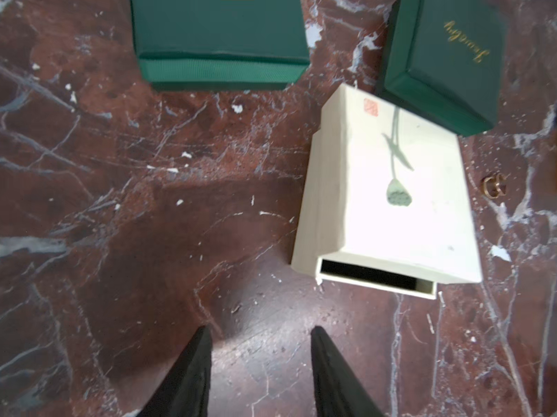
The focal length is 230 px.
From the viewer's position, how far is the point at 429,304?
0.192 m

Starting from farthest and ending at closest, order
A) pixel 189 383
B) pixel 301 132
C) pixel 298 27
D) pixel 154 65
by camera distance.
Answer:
pixel 301 132 → pixel 298 27 → pixel 154 65 → pixel 189 383

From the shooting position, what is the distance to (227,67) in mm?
115

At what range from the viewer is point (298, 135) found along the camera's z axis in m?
0.160

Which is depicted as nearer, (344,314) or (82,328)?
(82,328)

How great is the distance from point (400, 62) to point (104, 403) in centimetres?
24.9

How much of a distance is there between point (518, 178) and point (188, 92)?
311mm

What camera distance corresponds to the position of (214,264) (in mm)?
134

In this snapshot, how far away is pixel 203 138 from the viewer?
5.35 inches

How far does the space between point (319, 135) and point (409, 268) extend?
0.086 m

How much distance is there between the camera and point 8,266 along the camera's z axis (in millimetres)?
99

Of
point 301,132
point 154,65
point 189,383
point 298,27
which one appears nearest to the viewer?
point 189,383

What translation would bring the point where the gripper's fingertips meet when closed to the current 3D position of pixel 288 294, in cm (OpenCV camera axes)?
(1.2, 0.1, 5.4)

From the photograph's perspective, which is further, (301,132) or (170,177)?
(301,132)

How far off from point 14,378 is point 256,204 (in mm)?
137

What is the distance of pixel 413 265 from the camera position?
4.57 inches

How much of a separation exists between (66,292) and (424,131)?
210 millimetres

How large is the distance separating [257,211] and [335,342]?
0.098 metres

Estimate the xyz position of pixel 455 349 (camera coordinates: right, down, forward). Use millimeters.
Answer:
(142, 107, 199)

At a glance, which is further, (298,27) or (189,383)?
(298,27)

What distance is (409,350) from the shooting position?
18.2cm

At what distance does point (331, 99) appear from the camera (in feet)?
0.457

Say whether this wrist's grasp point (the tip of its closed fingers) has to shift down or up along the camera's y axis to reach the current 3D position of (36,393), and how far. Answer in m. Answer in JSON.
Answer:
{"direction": "down", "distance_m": 0.030}

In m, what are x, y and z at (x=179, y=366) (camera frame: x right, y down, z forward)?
(-0.031, 0.046, 0.070)

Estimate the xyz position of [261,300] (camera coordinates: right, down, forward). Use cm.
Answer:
(-1.1, 5.2, 14.2)

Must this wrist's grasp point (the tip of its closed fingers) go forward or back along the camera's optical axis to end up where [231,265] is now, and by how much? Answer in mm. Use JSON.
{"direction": "forward", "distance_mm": 42}

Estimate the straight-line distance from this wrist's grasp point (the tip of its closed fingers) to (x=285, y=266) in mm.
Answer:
58
